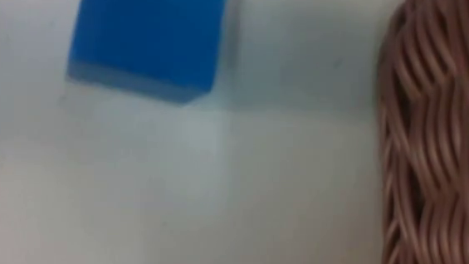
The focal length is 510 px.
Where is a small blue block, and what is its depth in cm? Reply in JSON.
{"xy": [162, 56], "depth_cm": 11.4}
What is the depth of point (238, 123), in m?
0.143
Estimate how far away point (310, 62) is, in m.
0.153
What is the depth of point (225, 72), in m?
0.142
